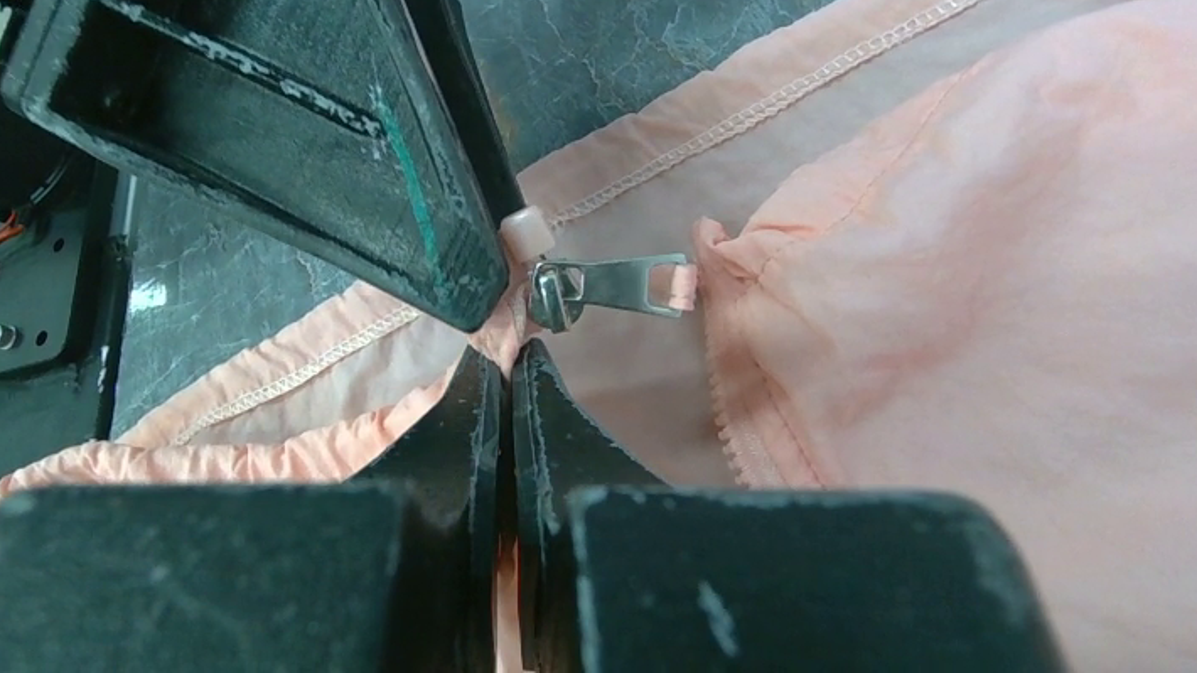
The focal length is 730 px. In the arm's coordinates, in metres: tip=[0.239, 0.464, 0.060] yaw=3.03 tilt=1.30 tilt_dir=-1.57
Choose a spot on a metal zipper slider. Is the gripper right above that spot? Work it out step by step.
Metal zipper slider: at (607, 284)
Where the gripper would land: (509, 352)
Error right in the picture ~ 0.023 m
Error up in the picture ~ 0.009 m
Picture right, in the arm's axes = (cos(yaw), sin(yaw)) = (cos(3.03), sin(3.03)) = (-0.994, 0.111)
Picture up, in the arm's axes = (-sin(yaw), cos(yaw)) = (-0.111, -0.994)
Move = error right * picture right + error up * picture up = 0.023 * (-0.994, 0.111) + 0.009 * (-0.111, -0.994) = (-0.024, -0.006) m
Target = tip + move = (0.239, 0.464) + (-0.024, -0.006) = (0.215, 0.458) m
Length of the move = sqrt((-0.024)**2 + (-0.006)**2) = 0.025 m
Lined up (within 0.02 m)? 0.025 >= 0.02, so no
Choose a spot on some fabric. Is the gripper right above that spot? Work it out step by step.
Fabric: at (955, 334)
Where the gripper would land: (509, 352)
Error right in the picture ~ 0.087 m
Error up in the picture ~ 0.005 m
Picture right, in the arm's axes = (cos(yaw), sin(yaw)) = (cos(3.03), sin(3.03)) = (-0.994, 0.111)
Picture up, in the arm's axes = (-sin(yaw), cos(yaw)) = (-0.111, -0.994)
Move = error right * picture right + error up * picture up = 0.087 * (-0.994, 0.111) + 0.005 * (-0.111, -0.994) = (-0.087, 0.005) m
Target = tip + move = (0.239, 0.464) + (-0.087, 0.005) = (0.152, 0.469) m
Length of the move = sqrt((-0.087)**2 + 0.005**2) = 0.087 m
Lined up (within 0.02 m)? 0.087 >= 0.02, so no
